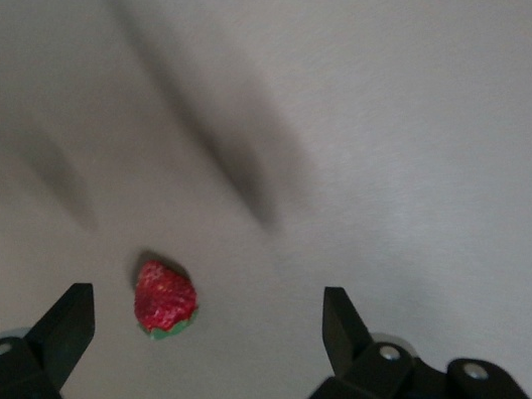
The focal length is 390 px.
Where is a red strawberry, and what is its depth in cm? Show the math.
Position in the image: (164, 295)
Opposite edges: (166, 267), (166, 336)
Size in the image = 336 - 267 = 69 px
Real size ≈ 3.3 cm
Depth = focal length · real size / size in the image = 390 · 3.3 / 69 = 18.7 cm
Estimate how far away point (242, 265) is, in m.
0.202
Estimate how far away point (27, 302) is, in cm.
21.1
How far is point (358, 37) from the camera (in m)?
0.168
